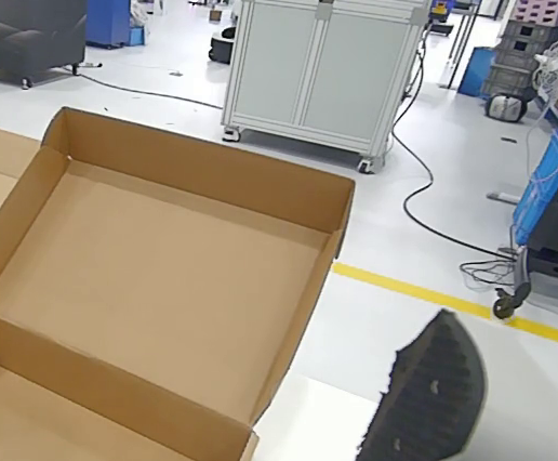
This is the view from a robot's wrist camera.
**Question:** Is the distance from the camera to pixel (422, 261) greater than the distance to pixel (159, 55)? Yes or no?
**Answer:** No

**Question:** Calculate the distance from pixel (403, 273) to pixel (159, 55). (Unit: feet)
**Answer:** 11.4 feet

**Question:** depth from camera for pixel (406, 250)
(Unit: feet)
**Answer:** 7.8 feet

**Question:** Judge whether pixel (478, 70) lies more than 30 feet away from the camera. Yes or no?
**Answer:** No

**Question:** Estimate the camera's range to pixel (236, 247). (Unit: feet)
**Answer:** 1.7 feet

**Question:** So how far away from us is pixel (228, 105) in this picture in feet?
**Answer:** 10.1 feet

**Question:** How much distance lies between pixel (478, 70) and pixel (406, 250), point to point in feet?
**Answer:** 12.4 feet

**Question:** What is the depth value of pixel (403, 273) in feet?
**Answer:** 7.1 feet

